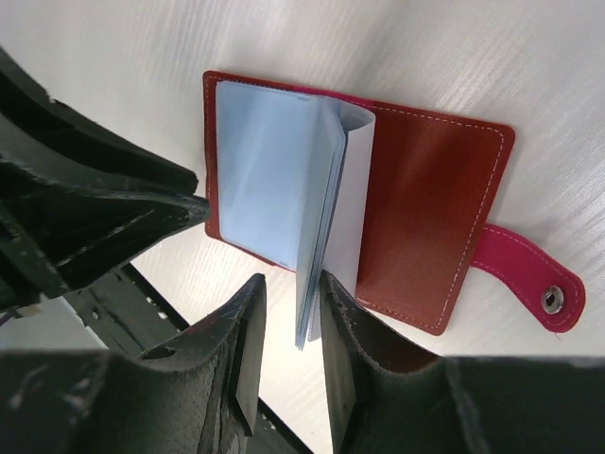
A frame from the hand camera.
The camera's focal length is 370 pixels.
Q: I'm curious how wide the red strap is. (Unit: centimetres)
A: 2.1cm.
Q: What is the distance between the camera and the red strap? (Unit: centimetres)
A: 15.6cm.
